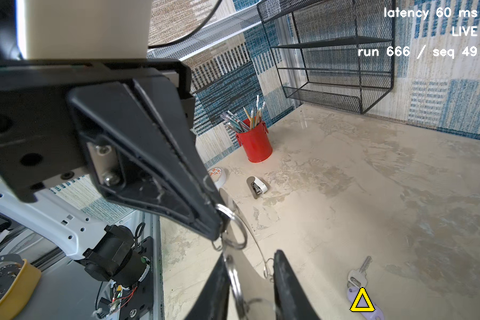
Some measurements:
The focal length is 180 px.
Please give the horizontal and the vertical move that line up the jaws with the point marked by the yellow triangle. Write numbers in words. Right sixteen centimetres, down twenty centimetres.
